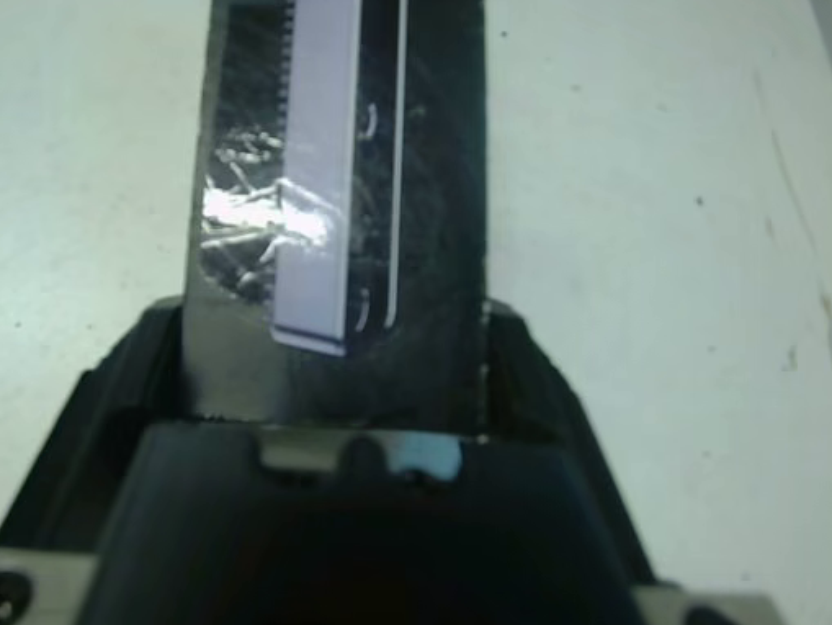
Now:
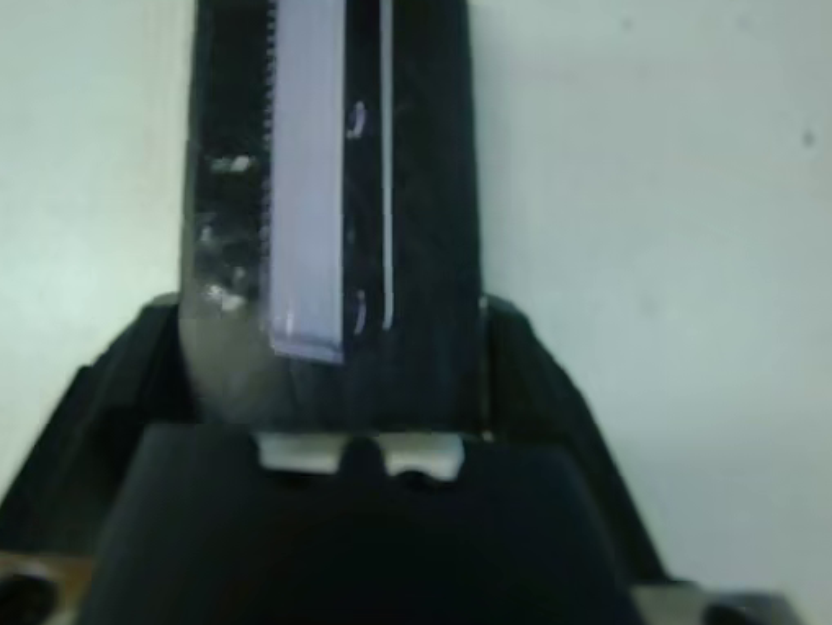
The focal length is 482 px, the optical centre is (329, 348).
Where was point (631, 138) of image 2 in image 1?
[558, 182]
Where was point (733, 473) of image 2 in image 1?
[625, 460]
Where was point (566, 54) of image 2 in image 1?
[515, 113]
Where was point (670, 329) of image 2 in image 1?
[578, 329]
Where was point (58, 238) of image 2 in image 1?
[86, 129]
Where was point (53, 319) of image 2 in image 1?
[63, 188]
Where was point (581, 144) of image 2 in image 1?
[520, 176]
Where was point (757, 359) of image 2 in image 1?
[647, 370]
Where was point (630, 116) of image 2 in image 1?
[558, 167]
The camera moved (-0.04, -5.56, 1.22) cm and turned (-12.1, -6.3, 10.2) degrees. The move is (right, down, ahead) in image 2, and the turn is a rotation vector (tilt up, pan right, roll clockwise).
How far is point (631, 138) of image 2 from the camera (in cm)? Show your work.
Match in image 1: (558, 182)
Lens distortion: small
Corrected for the turn = (558, 182) rotated by (12.1, 6.3, -10.2) degrees = (609, -10)
Disparity in y = -10 - 138 = -148 px
Pixels from centre = -10 - 348 = -358 px
Depth = (focal length · move down - pixels from centre · move ahead) / disparity = (482 · (-5.56) - (-358) · 1.22) / (-148) = (-2679.92 - (-436.76)) / (-148) = -2243.16 / (-148) = 15.2 cm
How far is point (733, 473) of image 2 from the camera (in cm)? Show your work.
Match in image 1: (625, 460)
Lens distortion: small
Corrected for the turn = (625, 460) rotated by (12.1, 6.3, -10.2) degrees = (705, 299)
Disparity in y = 299 - 473 = -174 px
Pixels from centre = 299 - 348 = -49 px
Depth = (focal length · move down - pixels from centre · move ahead) / disparity = (482 · (-5.56) - (-49) · 1.22) / (-174) = (-2679.92 - (-59.78)) / (-174) = -2620.14 / (-174) = 15.1 cm
